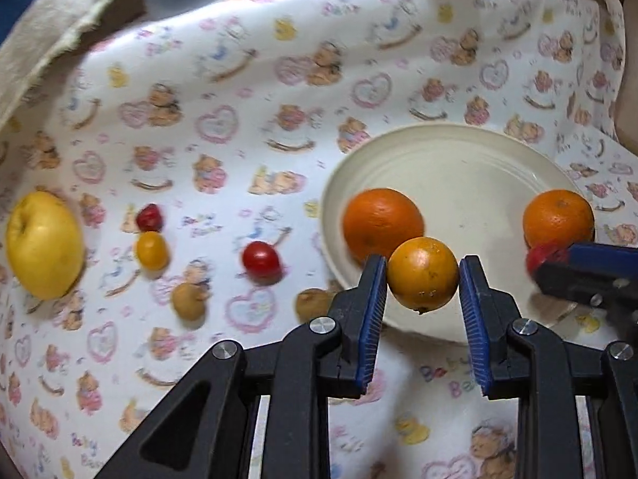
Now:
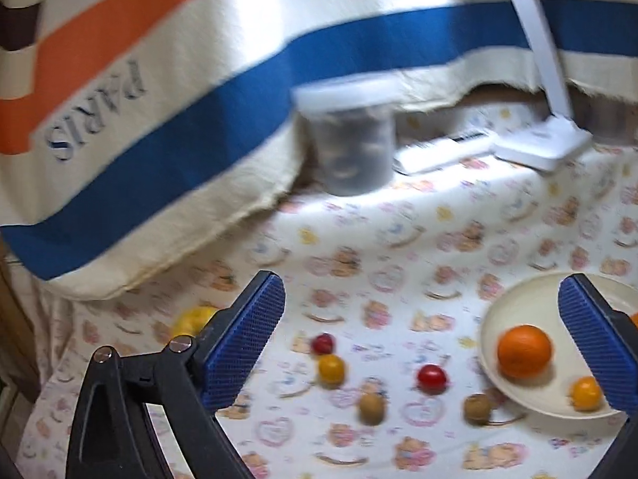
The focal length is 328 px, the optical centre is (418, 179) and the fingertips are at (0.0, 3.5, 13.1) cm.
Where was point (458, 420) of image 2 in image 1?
[290, 324]
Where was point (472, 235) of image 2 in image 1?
[325, 62]
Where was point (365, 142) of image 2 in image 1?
out of view
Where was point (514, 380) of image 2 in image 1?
[364, 267]
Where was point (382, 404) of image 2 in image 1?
[200, 299]
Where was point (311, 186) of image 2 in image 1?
[137, 18]
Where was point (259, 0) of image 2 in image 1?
out of view
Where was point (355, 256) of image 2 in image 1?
[172, 95]
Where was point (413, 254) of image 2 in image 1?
[246, 89]
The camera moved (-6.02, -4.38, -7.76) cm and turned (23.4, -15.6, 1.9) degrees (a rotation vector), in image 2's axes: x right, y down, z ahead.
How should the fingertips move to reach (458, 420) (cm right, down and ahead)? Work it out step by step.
Match in image 1: (290, 324)
Lens distortion: too large to triangulate
Depth ~ 21.2 cm
Right of the camera ~ 3.2 cm
Down from the camera ~ 19.6 cm
Offset = (right, down, depth) - fingertips = (3.2, 19.6, 21.2) - (0.0, 3.5, 13.1) = (3.2, 16.1, 8.1) cm
Would closing now pinch that exact spot? no
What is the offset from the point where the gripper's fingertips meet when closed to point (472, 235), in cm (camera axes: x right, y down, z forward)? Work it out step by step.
Match in image 1: (325, 62)
Lens distortion: too large to triangulate
Depth ~ 33.7 cm
Right of the camera = (x - centre x) * depth / focal length = (472 - 418) * 33.7 / 328 = 5.5 cm
Down from the camera = (y - centre y) * depth / focal length = (235 - 179) * 33.7 / 328 = 5.8 cm
Offset = (right, down, depth) - fingertips = (5.5, 5.8, 33.7) - (0.0, 3.5, 13.1) = (5.5, 2.3, 20.6) cm
Would closing now pinch that exact spot? no
